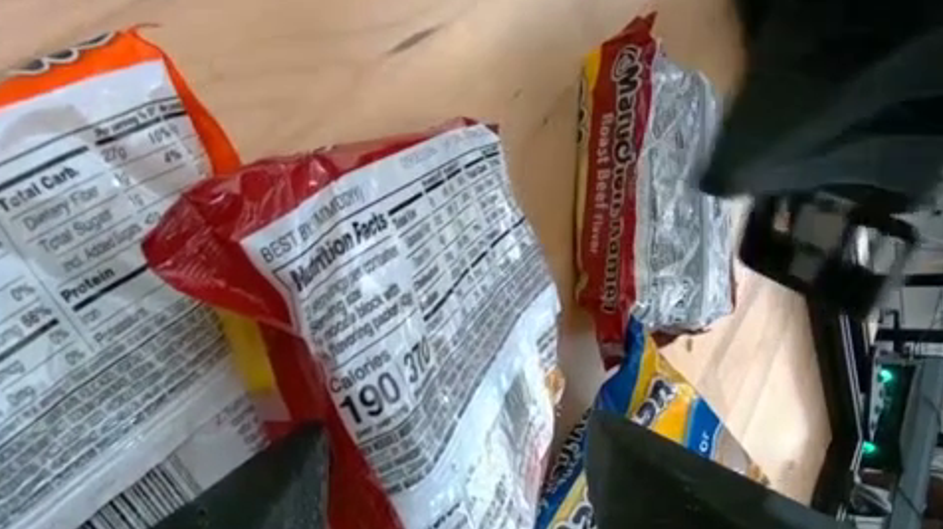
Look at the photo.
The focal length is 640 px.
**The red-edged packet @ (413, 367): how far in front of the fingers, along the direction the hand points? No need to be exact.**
about 2 centimetres

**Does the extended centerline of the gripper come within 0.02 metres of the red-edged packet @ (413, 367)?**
yes

